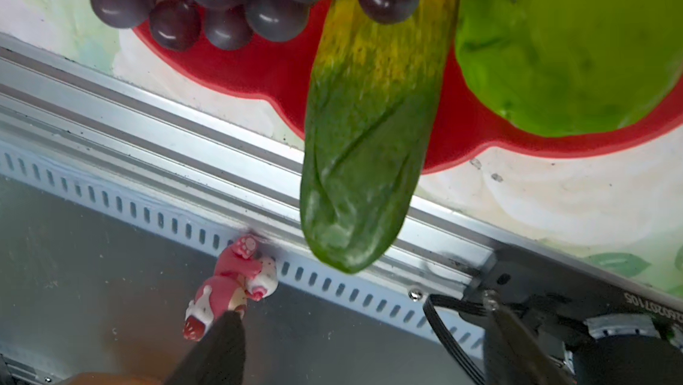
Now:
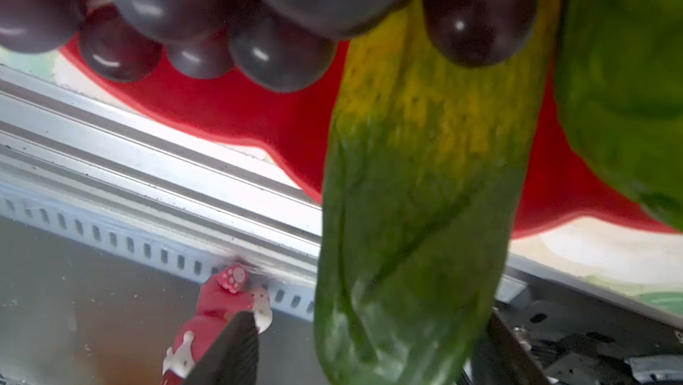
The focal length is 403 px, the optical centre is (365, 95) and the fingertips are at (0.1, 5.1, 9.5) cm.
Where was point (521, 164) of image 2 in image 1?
[429, 90]
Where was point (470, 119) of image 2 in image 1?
[392, 59]
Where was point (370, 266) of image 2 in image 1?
[332, 154]
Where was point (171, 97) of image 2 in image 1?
[206, 65]
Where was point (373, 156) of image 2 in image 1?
[334, 86]
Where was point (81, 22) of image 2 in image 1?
[151, 9]
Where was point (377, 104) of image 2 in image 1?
[337, 54]
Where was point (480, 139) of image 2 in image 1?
[399, 71]
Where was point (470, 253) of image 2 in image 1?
[394, 143]
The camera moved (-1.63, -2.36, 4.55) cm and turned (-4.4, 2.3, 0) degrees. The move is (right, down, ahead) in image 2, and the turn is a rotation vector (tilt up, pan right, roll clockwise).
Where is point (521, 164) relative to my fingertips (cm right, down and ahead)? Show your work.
Match in image 1: (429, 90)
Lens distortion: small
With the camera's turn undone = (429, 90) rotated by (4.4, -2.3, 0) degrees = (413, 59)
Shift in x = 413 - 521 = -108 px
Pixels from centre = 413 - 365 = 48 px
Depth = (focal length × move right - pixels from centre × move ahead) / shift = (403 × (-1.63) - 48 × 4.55) / (-108) = (-656.89 - 218.4) / (-108) = -875.29 / (-108) = 8.1 cm
Right of the camera = (x - centre x) × depth / focal length = (521 - 365) × 8.1 / 403 = 3.1 cm
Down from the camera = (y - centre y) × depth / focal length = (164 - 95) × 8.1 / 403 = 1.4 cm
From the fingertips = (right, down, depth) - fingertips = (3.1, 1.4, 8.1) - (0.1, 5.1, 9.5) = (3.0, -3.7, -1.4) cm
Between the fingers? no
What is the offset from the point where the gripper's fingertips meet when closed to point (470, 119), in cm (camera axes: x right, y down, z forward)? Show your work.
Match in image 1: (392, 59)
Lens distortion: small
With the camera's turn undone = (392, 59) rotated by (4.4, -2.3, 0) degrees = (376, 28)
Shift in x = 376 - 470 = -94 px
Pixels from centre = 376 - 365 = 11 px
Depth = (focal length × move right - pixels from centre × move ahead) / shift = (403 × (-1.63) - 11 × 4.55) / (-94) = (-656.89 - 50.05) / (-94) = -706.94 / (-94) = 7.5 cm
Right of the camera = (x - centre x) × depth / focal length = (470 - 365) × 7.5 / 403 = 2.0 cm
Down from the camera = (y - centre y) × depth / focal length = (119 - 95) × 7.5 / 403 = 0.4 cm
From the fingertips = (right, down, depth) - fingertips = (2.0, 0.4, 7.5) - (0.1, 5.1, 9.5) = (1.9, -4.7, -2.0) cm
Between the fingers? no
